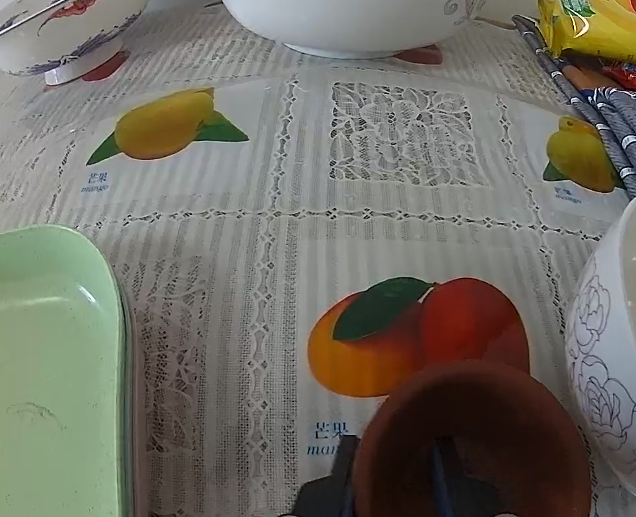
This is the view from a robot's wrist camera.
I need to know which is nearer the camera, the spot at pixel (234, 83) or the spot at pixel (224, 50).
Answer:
the spot at pixel (234, 83)
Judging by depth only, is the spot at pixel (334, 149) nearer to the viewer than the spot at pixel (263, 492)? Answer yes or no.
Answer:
no
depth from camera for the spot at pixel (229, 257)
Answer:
~162 millimetres
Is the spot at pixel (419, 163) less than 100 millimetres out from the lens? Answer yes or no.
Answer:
no
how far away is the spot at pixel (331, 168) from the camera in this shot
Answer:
~191 millimetres
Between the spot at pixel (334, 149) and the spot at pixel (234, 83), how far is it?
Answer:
~90 millimetres
